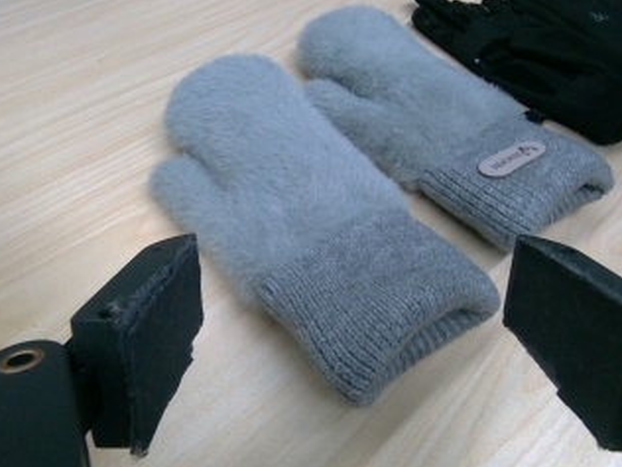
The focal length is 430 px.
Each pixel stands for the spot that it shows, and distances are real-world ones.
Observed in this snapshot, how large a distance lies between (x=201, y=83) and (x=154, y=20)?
6.51 inches

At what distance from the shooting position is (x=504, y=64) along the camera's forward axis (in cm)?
30.9

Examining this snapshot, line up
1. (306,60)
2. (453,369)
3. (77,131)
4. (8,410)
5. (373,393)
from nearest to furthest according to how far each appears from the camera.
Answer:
(8,410) → (373,393) → (453,369) → (77,131) → (306,60)

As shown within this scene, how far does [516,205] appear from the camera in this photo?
19.2 centimetres

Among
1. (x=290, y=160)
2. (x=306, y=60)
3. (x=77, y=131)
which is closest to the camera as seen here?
(x=290, y=160)

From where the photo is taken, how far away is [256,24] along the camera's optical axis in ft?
1.18

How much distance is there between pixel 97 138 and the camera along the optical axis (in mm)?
269

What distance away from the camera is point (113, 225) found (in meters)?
0.23

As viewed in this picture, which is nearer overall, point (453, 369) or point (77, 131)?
point (453, 369)

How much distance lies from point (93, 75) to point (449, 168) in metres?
0.26

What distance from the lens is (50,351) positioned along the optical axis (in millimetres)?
65

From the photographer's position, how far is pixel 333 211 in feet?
0.65

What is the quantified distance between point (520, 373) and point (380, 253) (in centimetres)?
7.6

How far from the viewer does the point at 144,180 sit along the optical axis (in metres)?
0.25

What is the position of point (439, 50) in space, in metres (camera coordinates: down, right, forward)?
(-0.145, 0.102, 0.334)

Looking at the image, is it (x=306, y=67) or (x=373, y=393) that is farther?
(x=306, y=67)

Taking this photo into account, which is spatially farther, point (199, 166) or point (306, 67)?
point (306, 67)

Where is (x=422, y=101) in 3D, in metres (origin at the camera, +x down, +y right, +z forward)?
(-0.077, 0.065, 0.248)

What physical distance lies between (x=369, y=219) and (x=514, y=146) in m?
0.09

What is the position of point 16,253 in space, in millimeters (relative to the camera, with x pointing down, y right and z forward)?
(10, -148, 216)

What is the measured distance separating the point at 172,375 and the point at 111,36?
1.160 ft

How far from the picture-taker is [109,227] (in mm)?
225

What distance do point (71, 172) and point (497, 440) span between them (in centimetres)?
25.6
